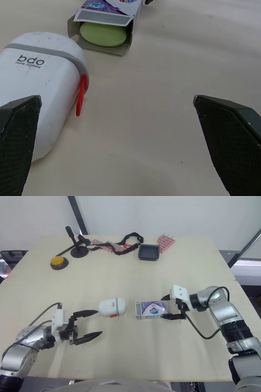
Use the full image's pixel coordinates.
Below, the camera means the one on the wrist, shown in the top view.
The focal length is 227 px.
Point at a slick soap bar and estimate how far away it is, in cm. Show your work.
Position in the image: (103, 35)
Edge pixels: (79, 32), (125, 38)
Apparent size = √((125 - 79)² + (38 - 32)²) = 46 px
Actual size ≈ 5.0 cm
Depth = focal length · actual size / apparent size = 227 · 5.0 / 46 = 24.7 cm
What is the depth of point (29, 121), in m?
0.09
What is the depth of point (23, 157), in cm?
8.0
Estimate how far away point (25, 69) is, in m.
0.16
